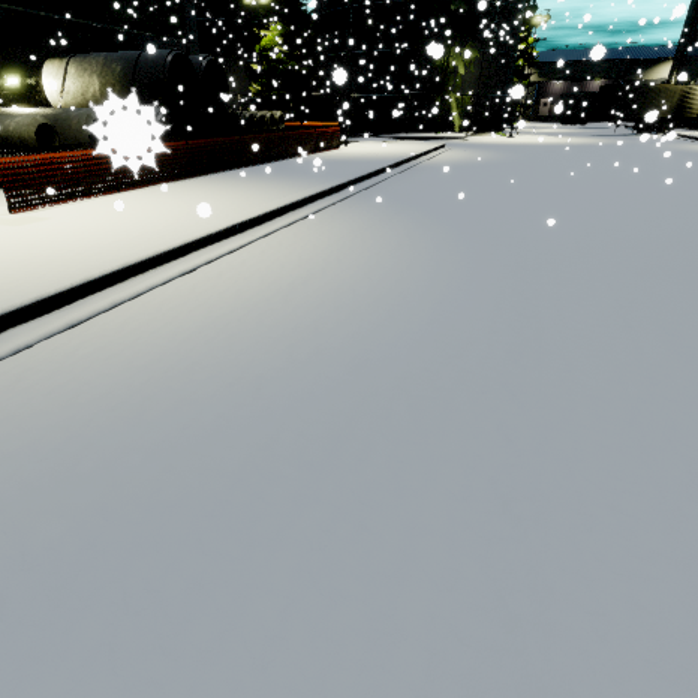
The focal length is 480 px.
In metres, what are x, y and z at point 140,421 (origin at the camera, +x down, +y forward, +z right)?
(0.53, 3.35, -1.52)

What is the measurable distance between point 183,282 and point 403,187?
9.76 meters

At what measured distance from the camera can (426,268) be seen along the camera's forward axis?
7.01 m

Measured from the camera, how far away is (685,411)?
147 inches

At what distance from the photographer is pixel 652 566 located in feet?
7.94

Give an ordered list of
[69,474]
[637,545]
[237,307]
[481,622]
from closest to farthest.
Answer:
[481,622], [637,545], [69,474], [237,307]

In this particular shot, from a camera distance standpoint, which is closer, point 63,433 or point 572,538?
point 572,538

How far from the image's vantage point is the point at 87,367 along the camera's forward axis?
4038 mm

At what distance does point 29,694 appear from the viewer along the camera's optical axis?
1.68 meters

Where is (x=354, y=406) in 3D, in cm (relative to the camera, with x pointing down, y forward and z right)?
(44, 363, 3)

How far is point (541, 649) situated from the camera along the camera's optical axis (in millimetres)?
1990

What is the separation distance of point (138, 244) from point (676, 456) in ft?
22.0

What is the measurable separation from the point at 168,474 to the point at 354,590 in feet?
4.54

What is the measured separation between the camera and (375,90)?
41805 millimetres

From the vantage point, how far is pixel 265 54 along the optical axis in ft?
142

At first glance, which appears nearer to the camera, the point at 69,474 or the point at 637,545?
the point at 637,545

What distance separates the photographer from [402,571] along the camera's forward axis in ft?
7.56

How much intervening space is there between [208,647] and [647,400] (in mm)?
3589

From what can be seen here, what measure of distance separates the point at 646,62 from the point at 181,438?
10109 cm

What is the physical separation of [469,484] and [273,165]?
16632 mm

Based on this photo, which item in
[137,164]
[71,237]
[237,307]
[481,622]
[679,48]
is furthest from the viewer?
[679,48]

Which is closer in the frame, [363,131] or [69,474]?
[69,474]

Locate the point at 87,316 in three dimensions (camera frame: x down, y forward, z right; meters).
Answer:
(-0.34, 4.96, -2.81)
